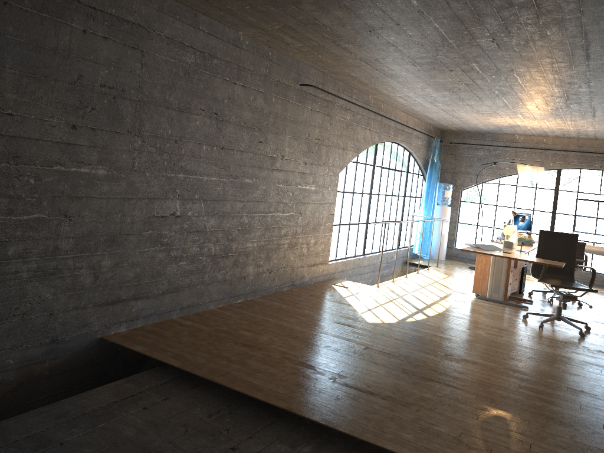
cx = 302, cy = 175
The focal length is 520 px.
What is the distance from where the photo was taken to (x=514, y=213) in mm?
7757

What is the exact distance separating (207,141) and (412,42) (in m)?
1.91

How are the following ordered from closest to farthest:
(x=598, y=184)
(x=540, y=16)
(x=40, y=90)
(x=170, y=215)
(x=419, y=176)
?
1. (x=40, y=90)
2. (x=540, y=16)
3. (x=170, y=215)
4. (x=598, y=184)
5. (x=419, y=176)

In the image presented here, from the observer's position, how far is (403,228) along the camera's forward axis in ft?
70.5

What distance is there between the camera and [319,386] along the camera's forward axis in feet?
10.8

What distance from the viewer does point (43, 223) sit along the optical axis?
10.6ft

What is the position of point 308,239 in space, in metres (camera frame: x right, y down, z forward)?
(0.08, 0.75, 6.18)

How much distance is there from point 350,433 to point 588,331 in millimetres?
4027

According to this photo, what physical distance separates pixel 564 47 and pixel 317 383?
3.07 metres

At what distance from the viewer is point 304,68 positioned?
18.7 ft

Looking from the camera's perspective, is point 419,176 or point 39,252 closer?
point 39,252

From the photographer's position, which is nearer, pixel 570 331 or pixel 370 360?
pixel 370 360

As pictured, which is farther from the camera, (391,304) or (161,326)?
(391,304)

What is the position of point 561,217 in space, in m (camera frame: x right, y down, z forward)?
(10.46, 1.67, 21.00)

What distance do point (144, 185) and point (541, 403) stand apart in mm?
3141

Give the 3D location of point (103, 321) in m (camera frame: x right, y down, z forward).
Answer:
(-1.41, 1.04, 3.71)

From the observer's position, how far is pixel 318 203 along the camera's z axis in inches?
248

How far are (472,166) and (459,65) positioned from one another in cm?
555

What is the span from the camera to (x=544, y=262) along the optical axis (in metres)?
5.12

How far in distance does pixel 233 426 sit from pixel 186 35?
2.84m

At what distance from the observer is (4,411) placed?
3.14m

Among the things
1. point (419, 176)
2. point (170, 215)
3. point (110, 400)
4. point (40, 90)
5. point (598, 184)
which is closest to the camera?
point (110, 400)

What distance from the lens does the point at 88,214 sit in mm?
3507
